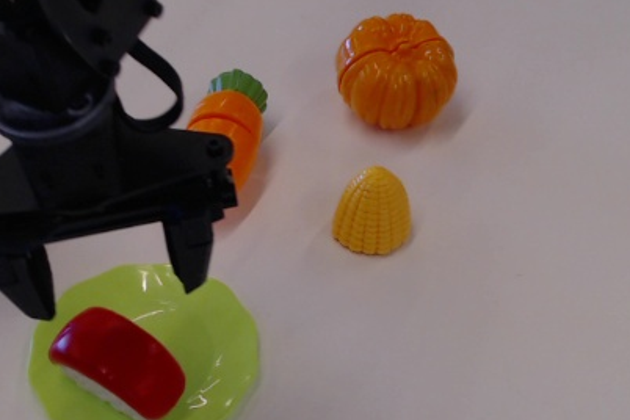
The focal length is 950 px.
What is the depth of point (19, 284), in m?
0.34
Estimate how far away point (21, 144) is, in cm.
27.1
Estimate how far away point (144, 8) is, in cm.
26.6
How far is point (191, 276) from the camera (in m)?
0.35
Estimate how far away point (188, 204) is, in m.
0.32
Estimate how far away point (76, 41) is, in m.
0.24
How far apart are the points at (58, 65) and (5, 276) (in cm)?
10.3
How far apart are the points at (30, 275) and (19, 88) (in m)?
0.09
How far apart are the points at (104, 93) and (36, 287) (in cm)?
9.6
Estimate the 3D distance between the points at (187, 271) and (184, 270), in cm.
0.2
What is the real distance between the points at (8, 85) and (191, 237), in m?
0.09
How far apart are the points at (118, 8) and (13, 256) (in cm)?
10.5
